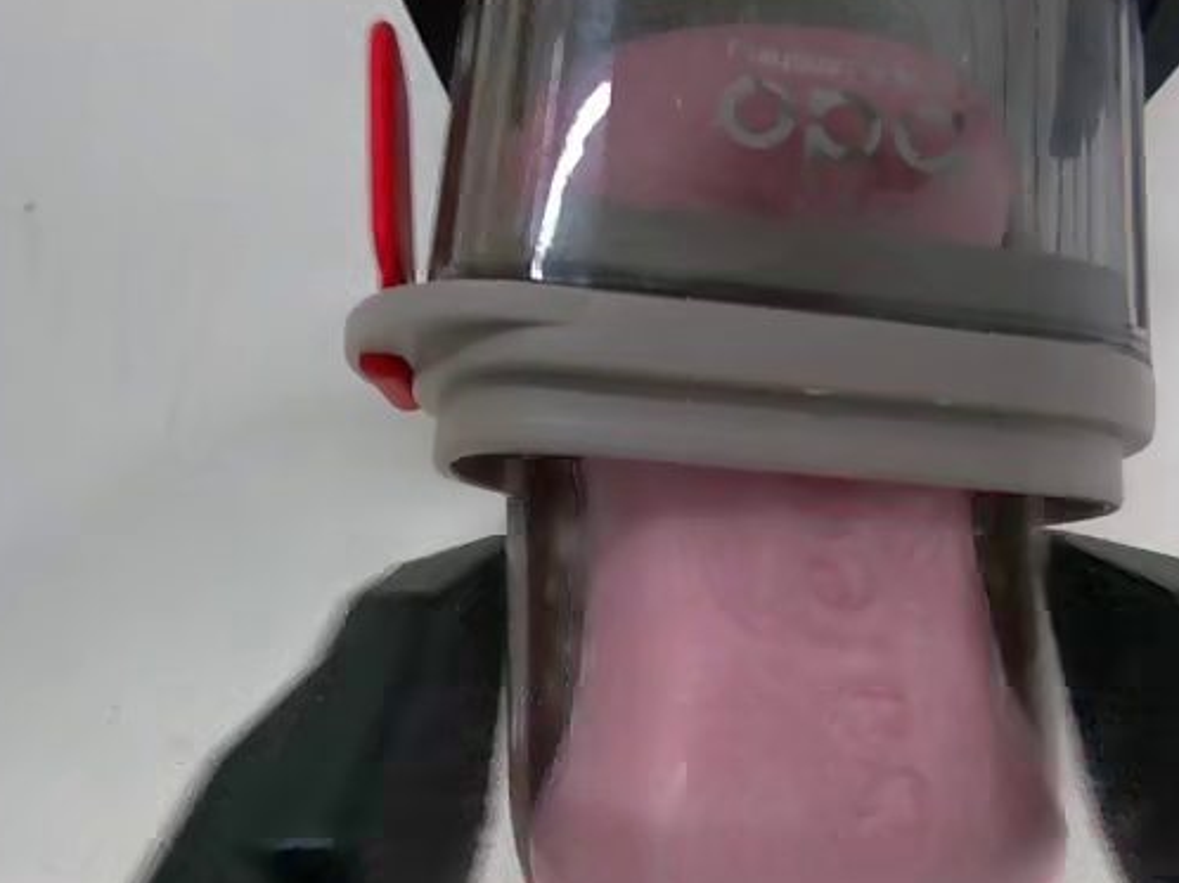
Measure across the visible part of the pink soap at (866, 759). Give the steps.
True size: about 4.5 cm
Opposite edges: (563, 733), (1051, 776)
Size in pixels = sqrt((1051 - 563)^2 + (776 - 733)^2) = 490 px
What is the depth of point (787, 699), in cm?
7.7
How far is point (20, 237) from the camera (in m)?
0.138
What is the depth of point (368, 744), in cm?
6.4
